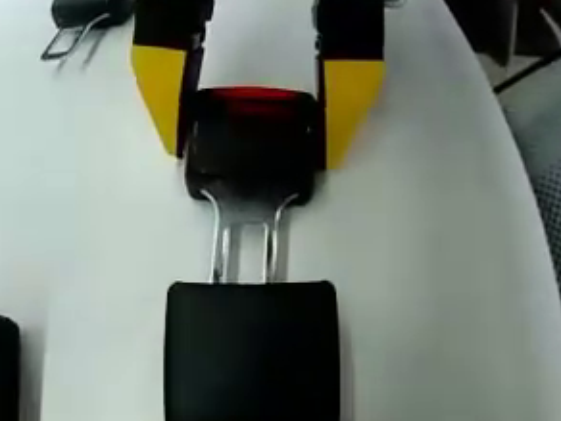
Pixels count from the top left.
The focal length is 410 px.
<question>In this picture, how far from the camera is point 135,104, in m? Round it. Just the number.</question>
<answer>0.17</answer>
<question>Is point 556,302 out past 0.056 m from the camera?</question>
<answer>Yes</answer>
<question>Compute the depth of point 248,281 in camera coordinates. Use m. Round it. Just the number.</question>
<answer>0.14</answer>
